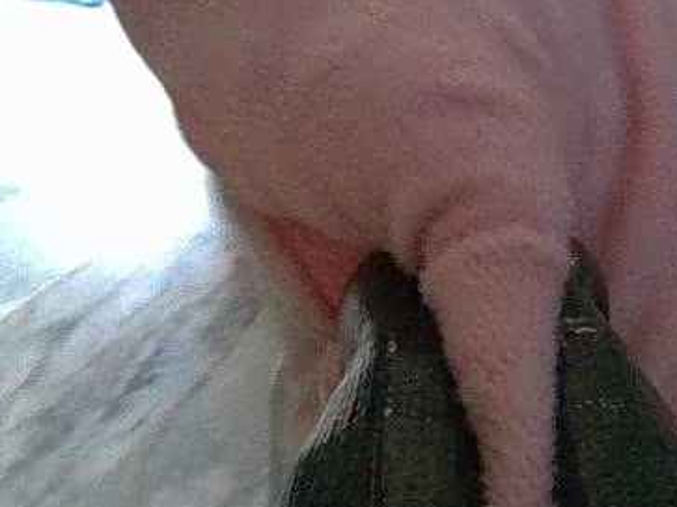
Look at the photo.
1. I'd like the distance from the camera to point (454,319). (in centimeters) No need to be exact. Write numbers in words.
seven centimetres
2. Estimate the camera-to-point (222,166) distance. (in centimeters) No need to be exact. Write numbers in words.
twelve centimetres
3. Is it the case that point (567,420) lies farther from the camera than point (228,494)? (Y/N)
N
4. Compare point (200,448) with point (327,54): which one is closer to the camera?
point (327,54)
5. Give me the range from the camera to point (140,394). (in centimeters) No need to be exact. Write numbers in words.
one hundred four centimetres
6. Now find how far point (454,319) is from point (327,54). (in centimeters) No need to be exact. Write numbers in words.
four centimetres
